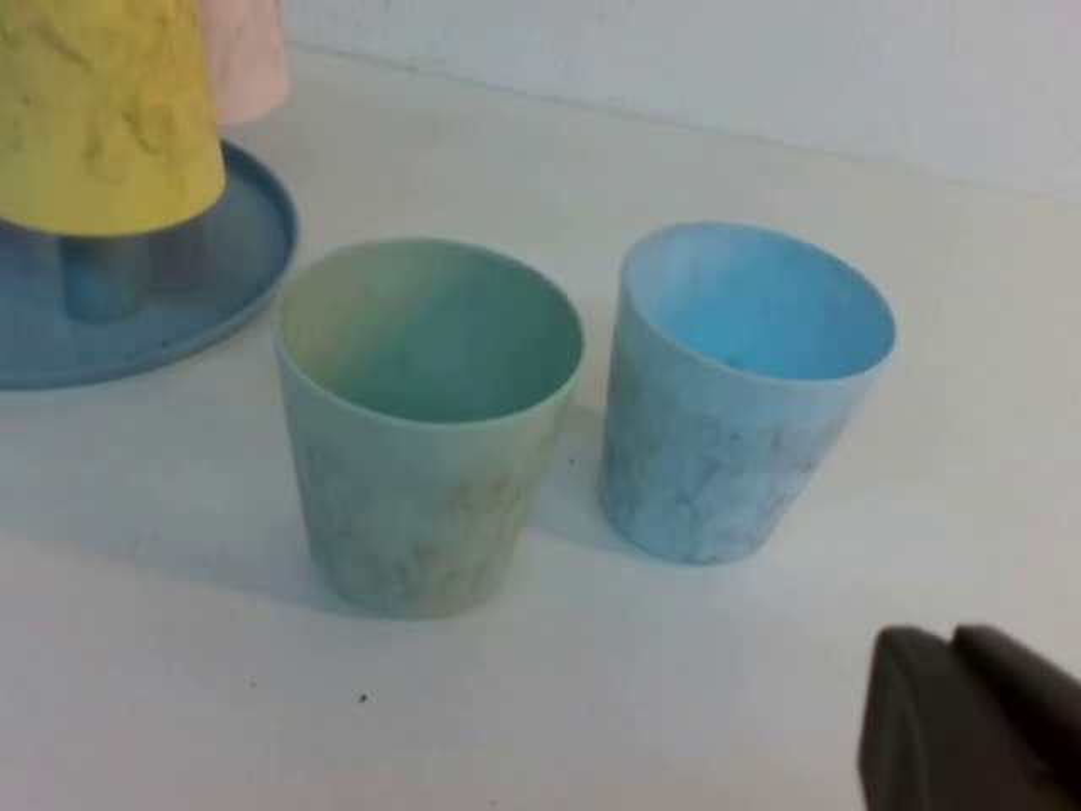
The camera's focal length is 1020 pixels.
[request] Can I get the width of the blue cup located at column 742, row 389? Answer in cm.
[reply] I'd estimate 6.9 centimeters.
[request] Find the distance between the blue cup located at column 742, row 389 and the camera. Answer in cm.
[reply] The depth is 26.3 centimeters.
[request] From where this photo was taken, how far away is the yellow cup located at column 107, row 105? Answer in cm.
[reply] It's about 28.8 centimeters away.
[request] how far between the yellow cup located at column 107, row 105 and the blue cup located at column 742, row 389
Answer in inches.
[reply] Somewhere around 7.5 inches.
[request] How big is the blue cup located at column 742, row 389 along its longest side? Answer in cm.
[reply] Maybe 10.5 centimeters.
